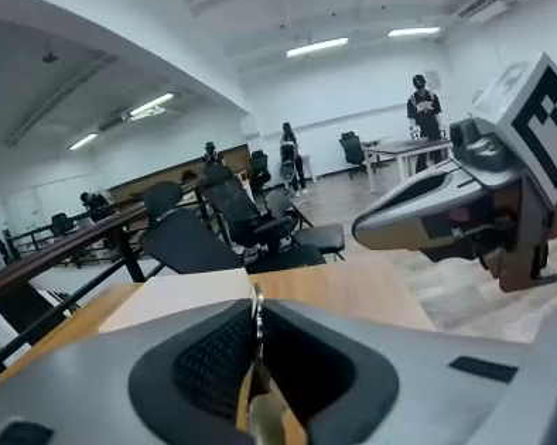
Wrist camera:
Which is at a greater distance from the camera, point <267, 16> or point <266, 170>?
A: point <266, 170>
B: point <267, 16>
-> A
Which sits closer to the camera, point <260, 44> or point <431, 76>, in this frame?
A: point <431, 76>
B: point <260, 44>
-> B
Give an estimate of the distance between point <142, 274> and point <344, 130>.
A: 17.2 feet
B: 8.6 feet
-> A
